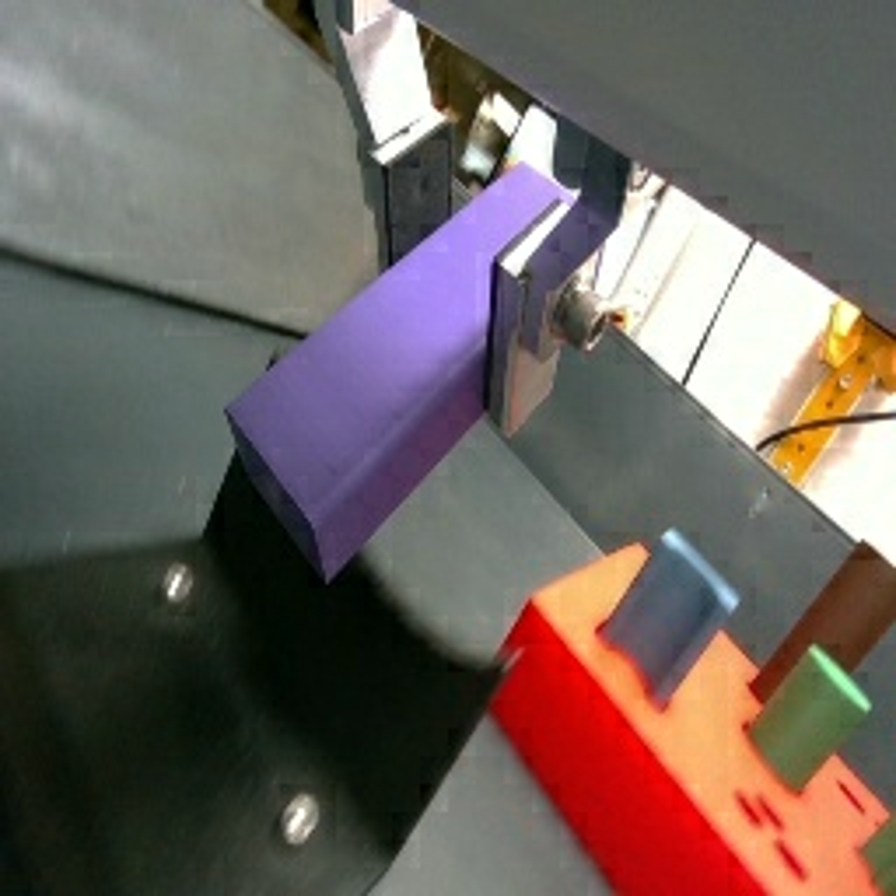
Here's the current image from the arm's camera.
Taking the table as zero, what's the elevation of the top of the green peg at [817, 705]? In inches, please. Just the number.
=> 3.9
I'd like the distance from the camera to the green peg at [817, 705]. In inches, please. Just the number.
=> 10.9
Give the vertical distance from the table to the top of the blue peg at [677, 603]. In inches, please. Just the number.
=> 3.9
